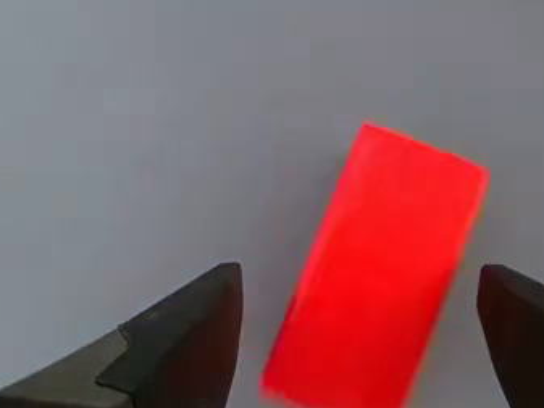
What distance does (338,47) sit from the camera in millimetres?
146

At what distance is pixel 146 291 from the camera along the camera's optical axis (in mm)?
141

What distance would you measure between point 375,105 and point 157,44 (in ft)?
0.208

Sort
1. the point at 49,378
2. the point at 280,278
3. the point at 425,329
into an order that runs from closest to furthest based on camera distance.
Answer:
the point at 49,378
the point at 425,329
the point at 280,278

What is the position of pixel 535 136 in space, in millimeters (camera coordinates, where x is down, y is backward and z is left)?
(-19, -138, -73)

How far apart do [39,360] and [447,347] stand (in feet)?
0.350

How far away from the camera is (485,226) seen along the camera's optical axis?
0.136 metres

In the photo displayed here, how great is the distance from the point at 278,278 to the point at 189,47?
2.71 inches

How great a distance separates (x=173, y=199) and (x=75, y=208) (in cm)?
2.7

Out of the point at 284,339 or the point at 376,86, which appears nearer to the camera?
the point at 284,339

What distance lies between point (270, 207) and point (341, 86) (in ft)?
0.128

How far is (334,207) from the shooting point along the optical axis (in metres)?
0.110

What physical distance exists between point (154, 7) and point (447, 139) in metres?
0.091

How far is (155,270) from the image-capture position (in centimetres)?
14.2

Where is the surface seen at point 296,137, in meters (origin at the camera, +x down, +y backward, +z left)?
(-0.018, -0.143, -0.007)

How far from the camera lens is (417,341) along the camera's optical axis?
0.348ft

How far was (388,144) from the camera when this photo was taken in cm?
11.1

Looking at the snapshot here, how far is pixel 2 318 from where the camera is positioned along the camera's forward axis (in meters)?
0.143

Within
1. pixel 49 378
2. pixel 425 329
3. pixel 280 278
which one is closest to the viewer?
pixel 49 378

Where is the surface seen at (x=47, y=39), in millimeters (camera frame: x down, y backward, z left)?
(-46, -152, 63)

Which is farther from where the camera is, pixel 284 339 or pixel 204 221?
pixel 204 221

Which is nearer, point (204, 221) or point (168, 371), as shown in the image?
point (168, 371)

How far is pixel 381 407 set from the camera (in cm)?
10.5
